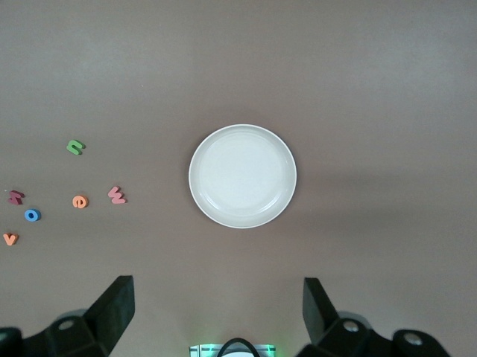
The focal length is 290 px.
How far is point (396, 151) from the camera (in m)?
0.547
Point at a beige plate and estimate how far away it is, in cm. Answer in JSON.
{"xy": [242, 176], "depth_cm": 55.2}
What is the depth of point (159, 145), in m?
0.540
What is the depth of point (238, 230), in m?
0.584
